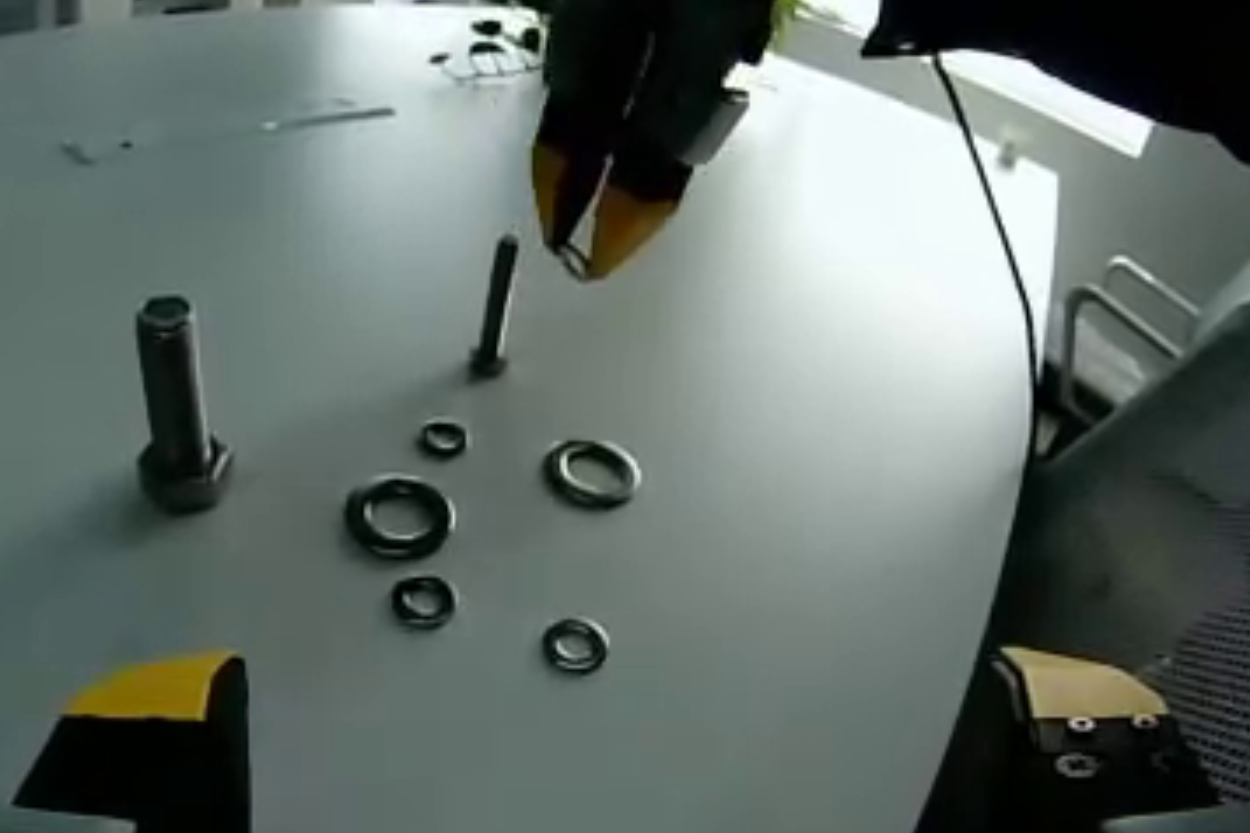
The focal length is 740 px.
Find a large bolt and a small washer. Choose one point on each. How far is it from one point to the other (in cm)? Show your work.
Large bolt: at (183, 460), depth ≈ 20.8 cm
Small washer: at (565, 453), depth ≈ 28.1 cm
Offset across the image ≈ 12.0 cm
Depth offset = 28.1 - 20.8 = 7.3 cm
Distance = √(offset across the image² + depth offset²) = √(12.0² + 7.3²) = 14.0 cm
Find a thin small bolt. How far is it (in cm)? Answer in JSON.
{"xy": [488, 362], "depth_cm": 32.0}
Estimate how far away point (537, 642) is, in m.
0.21
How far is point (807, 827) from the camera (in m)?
0.17
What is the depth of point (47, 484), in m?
0.20
